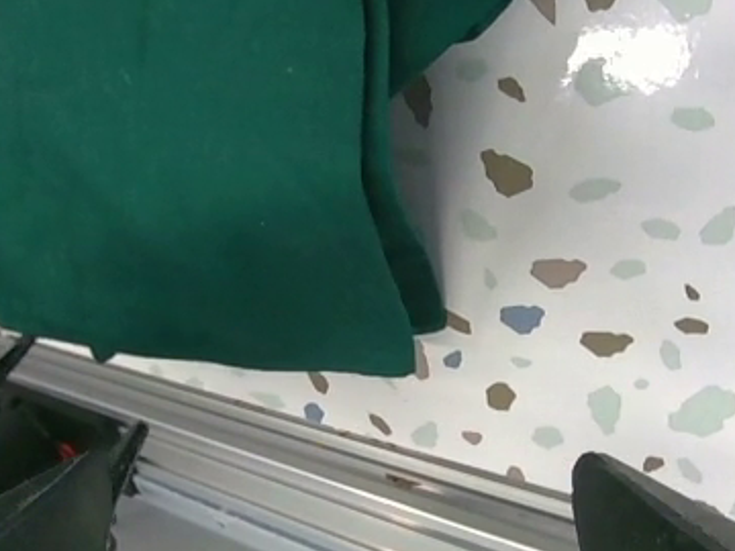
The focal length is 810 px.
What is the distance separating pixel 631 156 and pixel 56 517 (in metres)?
0.20

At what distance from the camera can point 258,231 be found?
10.19 inches

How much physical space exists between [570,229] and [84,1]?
0.17 meters

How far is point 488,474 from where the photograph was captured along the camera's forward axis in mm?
354

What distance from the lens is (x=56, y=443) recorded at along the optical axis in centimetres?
58.8

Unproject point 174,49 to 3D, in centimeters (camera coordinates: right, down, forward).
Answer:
(-5.6, -6.5, 24.0)

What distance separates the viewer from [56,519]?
0.12 metres

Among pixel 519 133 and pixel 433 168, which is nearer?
pixel 519 133

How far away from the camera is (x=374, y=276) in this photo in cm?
26.0

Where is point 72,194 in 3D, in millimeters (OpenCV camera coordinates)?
(-113, -30, 310)

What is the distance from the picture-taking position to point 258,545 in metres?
0.51

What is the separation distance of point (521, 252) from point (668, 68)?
80 mm

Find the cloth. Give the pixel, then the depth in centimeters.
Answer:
(127,96), 26.2 centimeters

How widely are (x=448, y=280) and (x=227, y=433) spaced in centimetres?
21.8

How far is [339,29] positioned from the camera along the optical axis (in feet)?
0.67

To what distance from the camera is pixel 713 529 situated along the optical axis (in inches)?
3.93

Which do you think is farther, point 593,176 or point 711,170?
point 593,176

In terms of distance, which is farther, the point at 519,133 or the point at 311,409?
the point at 311,409
